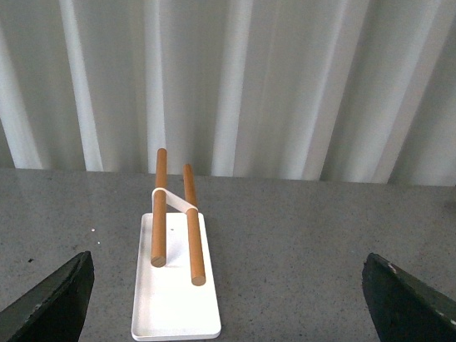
<question>Depth reading at the white tray at <173, 309>? A rough figure will do.</question>
<answer>Roughly 417 mm.</answer>
<question>Do you need to move left to be aligned with the white tray at <173, 309>? True or false?</question>
<answer>true</answer>
<question>Find the gripper-frame vertical offset from the pointing axis to the white tray at <173, 309>. A rough figure will do.</question>
<answer>You need 263 mm down.</answer>
